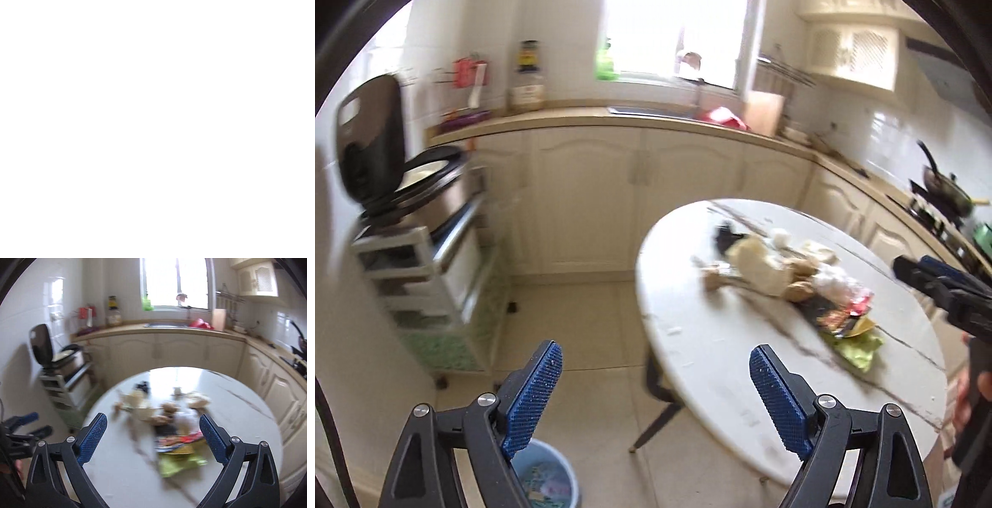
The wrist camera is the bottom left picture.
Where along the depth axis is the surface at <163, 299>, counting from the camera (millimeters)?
The camera is 1232mm from the surface at <163, 299>.
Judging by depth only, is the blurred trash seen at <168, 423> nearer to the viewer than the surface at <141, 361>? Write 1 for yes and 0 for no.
1
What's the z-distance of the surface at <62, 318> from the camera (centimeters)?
I'd estimate 74.8cm.
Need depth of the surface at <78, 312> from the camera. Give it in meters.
Depth: 0.881m.
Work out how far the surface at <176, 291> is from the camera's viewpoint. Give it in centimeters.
Roughly 115.2cm from the viewpoint.
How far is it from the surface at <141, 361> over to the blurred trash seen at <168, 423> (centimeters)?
Looks like 83.2cm.
